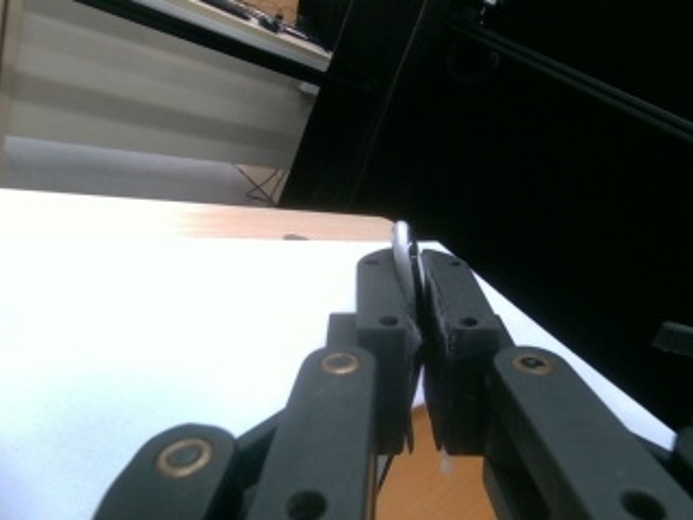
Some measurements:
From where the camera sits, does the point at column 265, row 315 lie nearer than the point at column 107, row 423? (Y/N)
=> N.
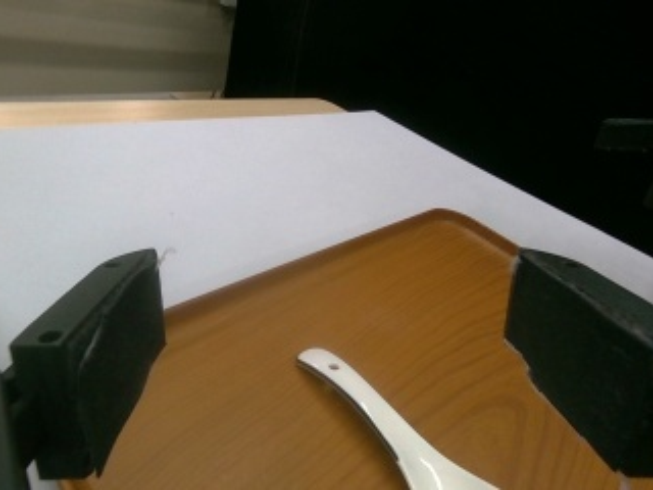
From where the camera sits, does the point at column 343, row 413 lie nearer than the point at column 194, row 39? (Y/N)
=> Y.
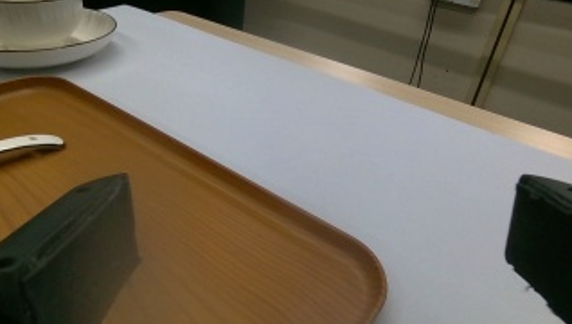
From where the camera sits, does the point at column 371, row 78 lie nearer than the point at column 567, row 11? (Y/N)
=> Y.
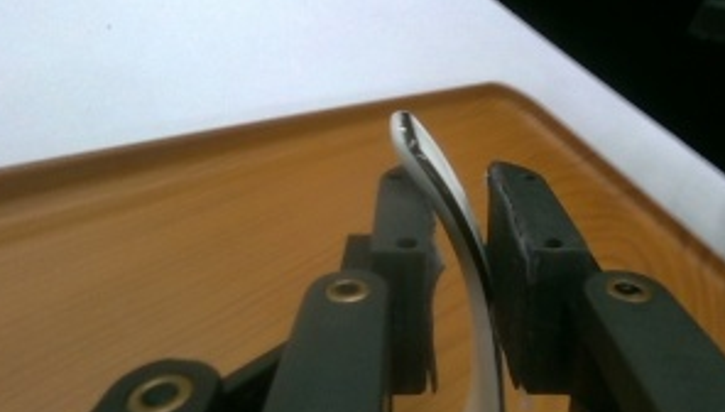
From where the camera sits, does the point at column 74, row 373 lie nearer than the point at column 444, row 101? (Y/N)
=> Y.
